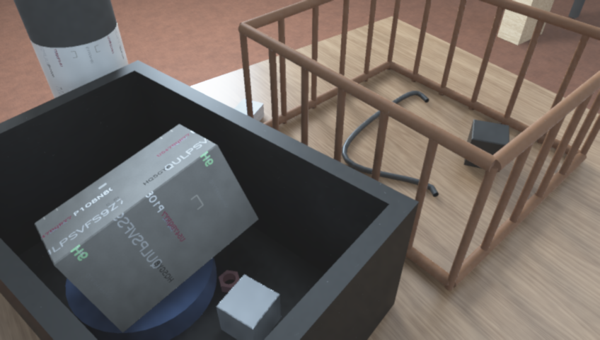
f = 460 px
the depth at the box near (147, 224)? (Unit: inches) Roughly is fine. Reply in plain English.
The image puts the box near (147, 224) at a depth of 12 inches.
I'd like to know how much farther the nut near (227, 277) is than the cube near (249, 310) from where the camera is. (Unit: inches) Roughly is fine. Reply in plain English.
The distance from the camera to the nut near (227, 277) exceeds that to the cube near (249, 310) by 2 inches.
The point at (135, 66) is how far from the camera? (Unit: inches) Roughly is fine. Reply in plain English.
By my estimate, the point at (135, 66) is 17 inches from the camera.
Which is further into the scene, the point at (160, 127) or the point at (382, 78)? Reply in plain English.
Of the two, the point at (160, 127) and the point at (382, 78), the farther is the point at (382, 78).
Tell me how far into the scene the point at (83, 185) sits, measured from the camera. (Unit: inches) Roughly is fine. Reply in plain English.
Measured from the camera, the point at (83, 185) is 17 inches away.
How far are the cube near (249, 310) and the point at (43, 248) from each other? (Unit: inches) Roughly is fine. Reply in plain English.
The vector from the cube near (249, 310) to the point at (43, 248) has a length of 9 inches.
